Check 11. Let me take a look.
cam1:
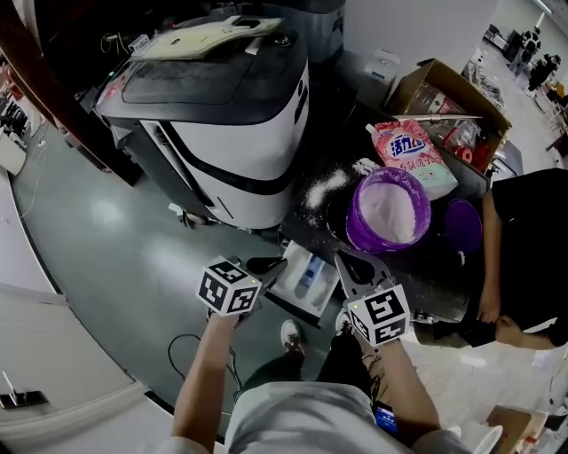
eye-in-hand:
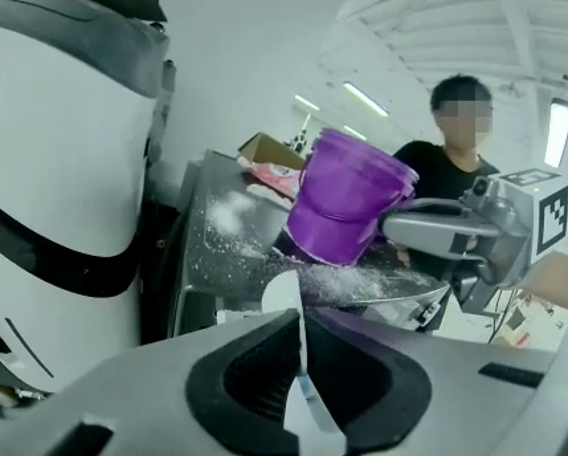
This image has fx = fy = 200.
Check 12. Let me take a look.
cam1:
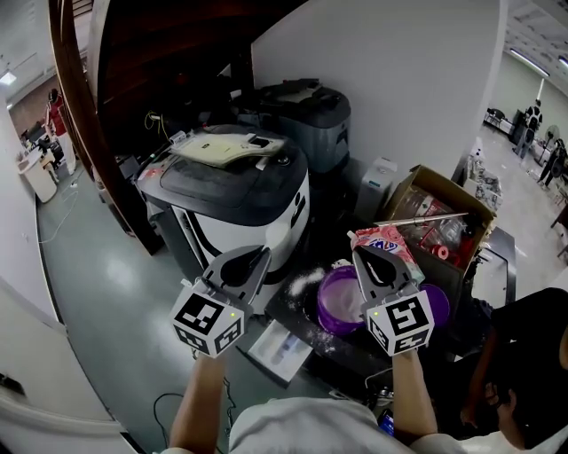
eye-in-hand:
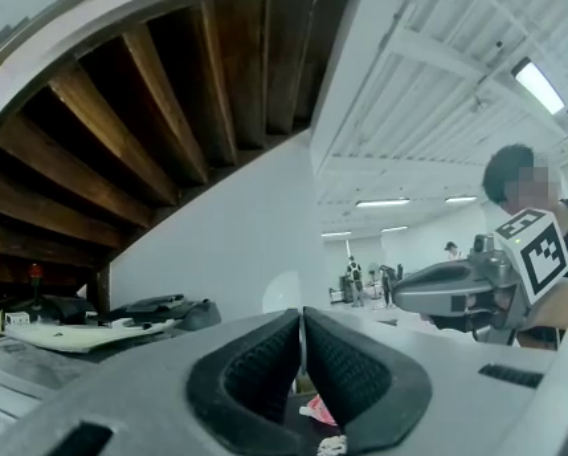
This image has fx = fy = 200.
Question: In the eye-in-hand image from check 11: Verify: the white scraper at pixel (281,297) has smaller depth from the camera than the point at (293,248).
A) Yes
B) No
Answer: A

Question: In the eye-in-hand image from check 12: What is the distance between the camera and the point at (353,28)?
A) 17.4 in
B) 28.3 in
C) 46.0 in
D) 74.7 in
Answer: B

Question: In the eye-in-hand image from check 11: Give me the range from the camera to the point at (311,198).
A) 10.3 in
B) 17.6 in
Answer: A

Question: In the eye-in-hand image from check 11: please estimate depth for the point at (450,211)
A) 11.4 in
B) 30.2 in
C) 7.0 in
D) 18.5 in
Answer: C

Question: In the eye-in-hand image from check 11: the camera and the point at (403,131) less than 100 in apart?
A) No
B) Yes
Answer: A

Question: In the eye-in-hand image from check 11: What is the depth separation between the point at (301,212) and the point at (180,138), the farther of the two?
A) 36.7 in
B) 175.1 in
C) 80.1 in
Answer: A

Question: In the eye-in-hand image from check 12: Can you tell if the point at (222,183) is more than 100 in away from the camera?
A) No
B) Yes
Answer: A

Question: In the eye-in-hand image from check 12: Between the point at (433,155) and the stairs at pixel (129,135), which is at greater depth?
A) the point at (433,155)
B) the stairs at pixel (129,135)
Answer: A

